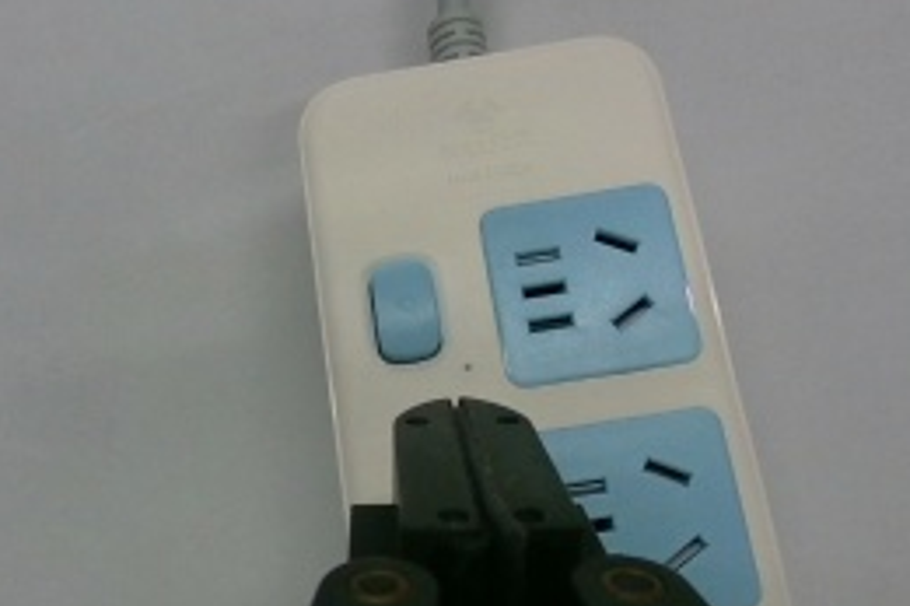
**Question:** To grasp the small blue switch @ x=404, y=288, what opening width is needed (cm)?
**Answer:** approximately 1.2 centimeters

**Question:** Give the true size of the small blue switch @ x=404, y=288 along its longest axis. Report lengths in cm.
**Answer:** approximately 1.9 centimeters

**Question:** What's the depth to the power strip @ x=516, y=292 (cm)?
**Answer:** approximately 13.6 centimeters

